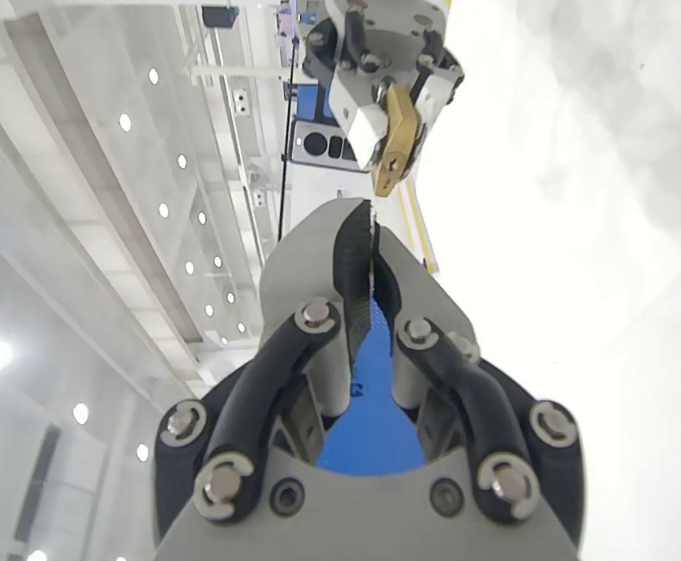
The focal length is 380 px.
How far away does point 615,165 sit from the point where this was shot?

25.3 centimeters

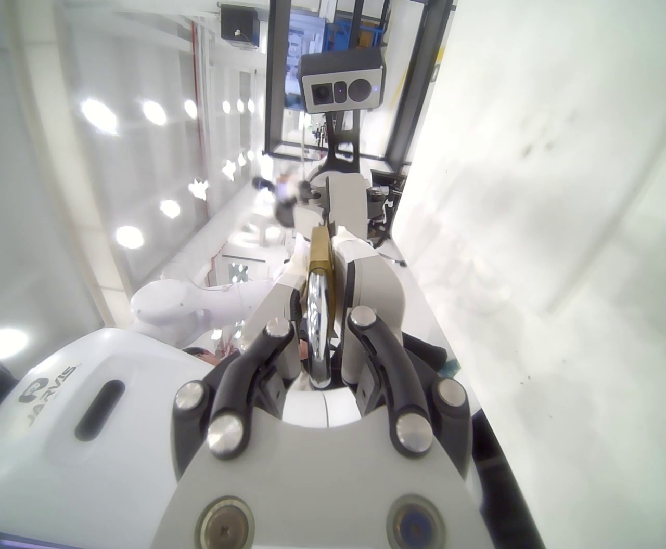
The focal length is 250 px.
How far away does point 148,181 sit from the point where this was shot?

416.5 centimeters

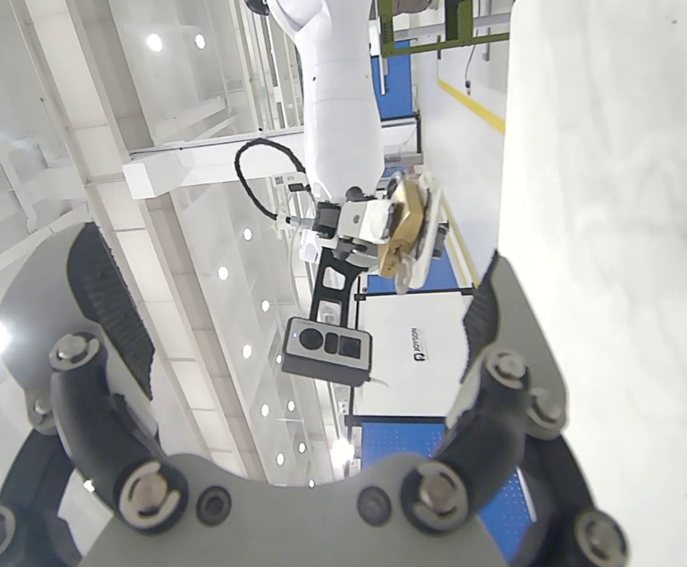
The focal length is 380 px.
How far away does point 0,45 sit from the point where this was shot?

239.4 centimeters

